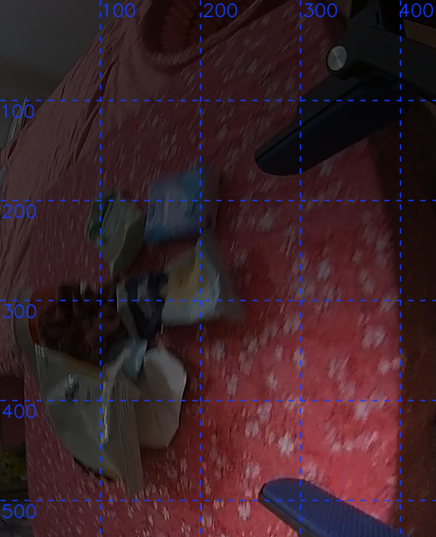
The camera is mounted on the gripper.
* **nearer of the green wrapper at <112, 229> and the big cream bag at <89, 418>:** the big cream bag
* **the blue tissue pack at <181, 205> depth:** 11.2 inches
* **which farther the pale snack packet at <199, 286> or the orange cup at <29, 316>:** the orange cup
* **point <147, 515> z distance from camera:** 10.7 inches
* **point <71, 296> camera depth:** 13.2 inches
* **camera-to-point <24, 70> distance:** 104.1 inches
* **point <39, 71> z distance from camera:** 106.2 inches
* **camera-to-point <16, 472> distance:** 68.7 inches
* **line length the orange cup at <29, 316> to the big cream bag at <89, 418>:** 6.1 inches
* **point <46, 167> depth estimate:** 57.1 inches
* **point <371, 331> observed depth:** 7.1 inches
